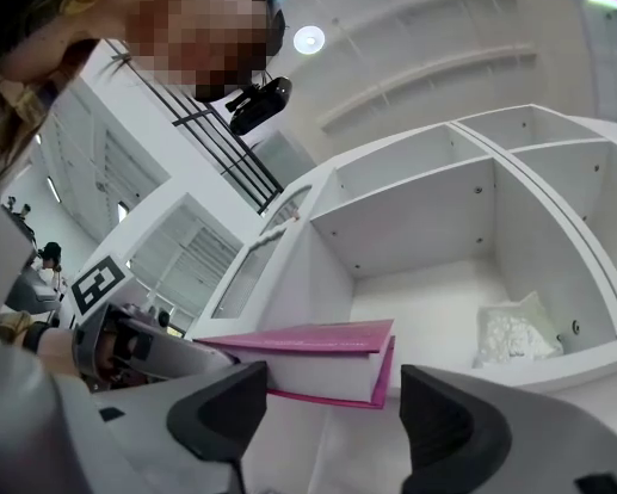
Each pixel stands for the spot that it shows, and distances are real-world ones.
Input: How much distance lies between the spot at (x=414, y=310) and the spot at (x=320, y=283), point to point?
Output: Around 8.8 in, point to point.
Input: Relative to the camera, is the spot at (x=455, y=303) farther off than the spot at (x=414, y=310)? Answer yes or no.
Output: No.
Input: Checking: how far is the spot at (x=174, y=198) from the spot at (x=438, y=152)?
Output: They're about 79.8 in apart.
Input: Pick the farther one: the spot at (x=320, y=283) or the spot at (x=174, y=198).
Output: The spot at (x=174, y=198), it's more distant.
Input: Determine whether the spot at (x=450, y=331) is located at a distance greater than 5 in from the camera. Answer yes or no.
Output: Yes.
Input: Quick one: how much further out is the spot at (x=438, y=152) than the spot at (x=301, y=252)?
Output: Close to 2.8 in.
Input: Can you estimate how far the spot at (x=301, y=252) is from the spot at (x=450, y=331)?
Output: About 13.4 in, straight-line.
